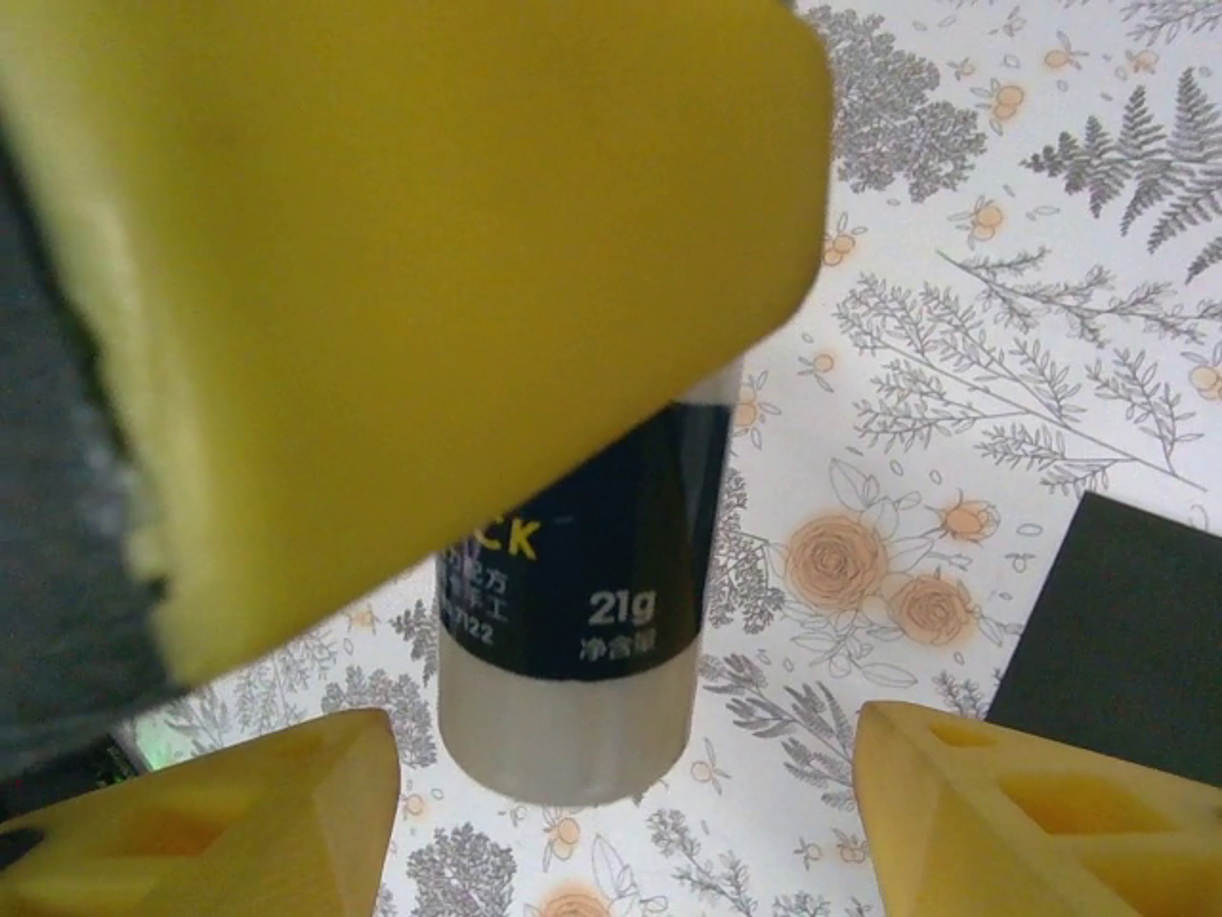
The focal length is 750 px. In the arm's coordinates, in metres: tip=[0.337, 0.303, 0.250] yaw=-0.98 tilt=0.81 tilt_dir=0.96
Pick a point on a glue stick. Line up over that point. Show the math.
Glue stick: pixel (569, 602)
Where the gripper would land: (626, 742)
Offset right in the image ≈ 0.012 m, ignoring height (the point only appears left of the landing spot because of the viewpoint)
Offset up in the image ≈ 0.012 m
Image right, in the arm's axes = (cos(yaw), sin(yaw)) = (cos(-0.98), sin(-0.98)) = (0.557, -0.830)
Image up, in the arm's axes = (-sin(yaw), cos(yaw)) = (0.830, 0.557)
Move = offset right × image right + offset up × image up = 0.012 × (0.557, -0.830) + 0.012 × (0.830, 0.557) = (0.017, -0.003) m
New position = tip + move = (0.337, 0.303) + (0.017, -0.003) = (0.354, 0.300) m
Distance to move = √(0.017² + (-0.003)²) = 0.017 m
Already lined up (within 0.02 m)? 0.017 < 0.02, so yes
